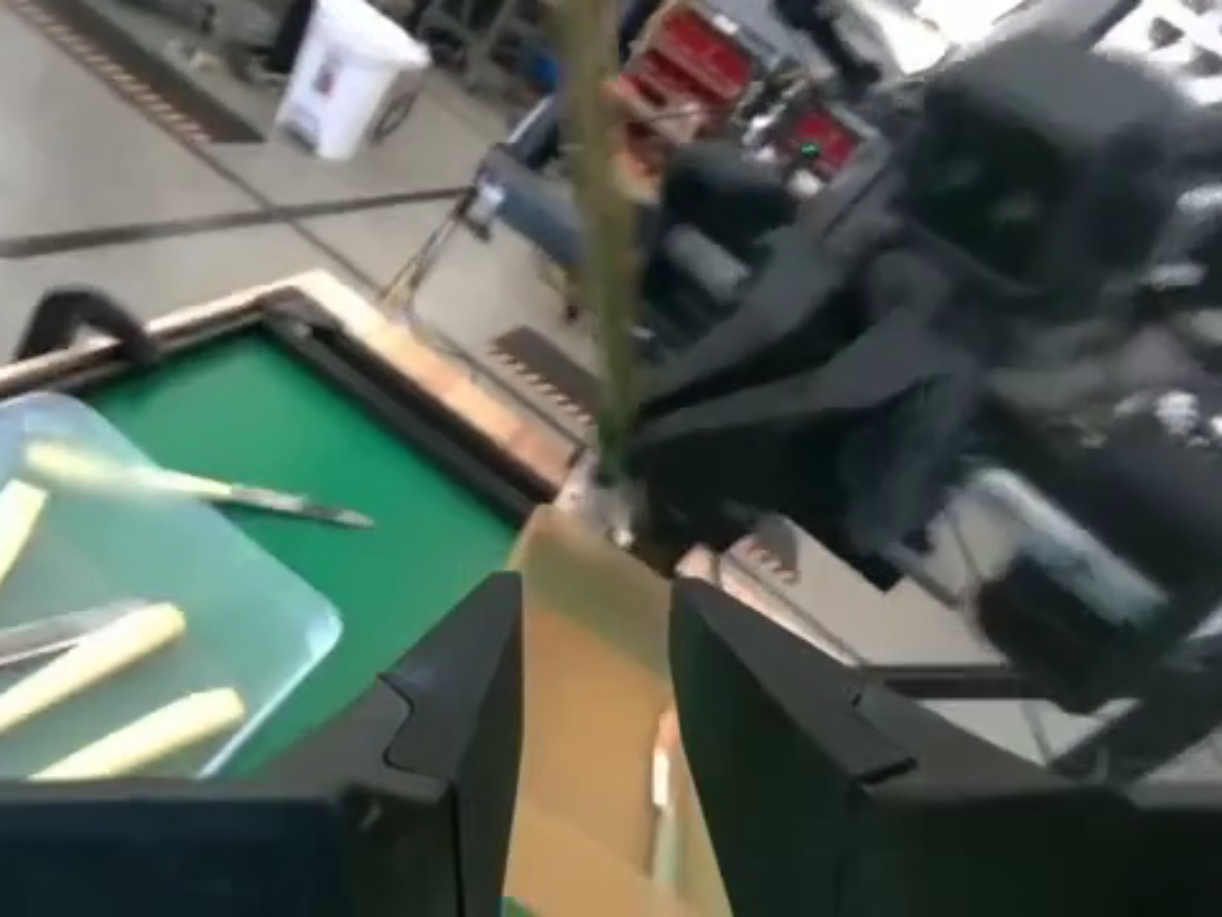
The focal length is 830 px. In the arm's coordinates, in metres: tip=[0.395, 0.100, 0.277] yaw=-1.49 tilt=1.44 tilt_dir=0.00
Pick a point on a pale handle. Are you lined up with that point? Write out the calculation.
Pale handle: pixel (151, 625)
Going straight down, the gripper lands: below the image
Error right in the image ≈ -0.060 m
Error up in the image ≈ 0.221 m
Image right, in the arm's axes = (cos(yaw), sin(yaw)) = (cos(-1.49), sin(-1.49)) = (0.081, -0.997)
Image up, in the arm's axes = (-sin(yaw), cos(yaw)) = (0.997, 0.081)
Move = error right × image right + error up × image up = -0.060 × (0.081, -0.997) + 0.221 × (0.997, 0.081) = (0.215, 0.078) m
Target = tip + move = (0.395, 0.100) + (0.215, 0.078) = (0.610, 0.178) m
Distance to move = √(0.215² + 0.078²) = 0.229 m
Lined up (within 0.02 m)? 0.229 ≥ 0.02, so no
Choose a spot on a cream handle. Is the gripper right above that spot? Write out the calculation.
Cream handle: pixel (16, 510)
Going straight down, the gripper lands: below the image
Error right in the image ≈ -0.142 m
Error up in the image ≈ 0.246 m
Image right, in the arm's axes = (cos(yaw), sin(yaw)) = (cos(-1.49), sin(-1.49)) = (0.081, -0.997)
Image up, in the arm's axes = (-sin(yaw), cos(yaw)) = (0.997, 0.081)
Move = error right × image right + error up × image up = -0.142 × (0.081, -0.997) + 0.246 × (0.997, 0.081) = (0.234, 0.161) m
Target = tip + move = (0.395, 0.100) + (0.234, 0.161) = (0.629, 0.261) m
Distance to move = √(0.234² + 0.161²) = 0.284 m
Lined up (within 0.02 m)? 0.284 ≥ 0.02, so no
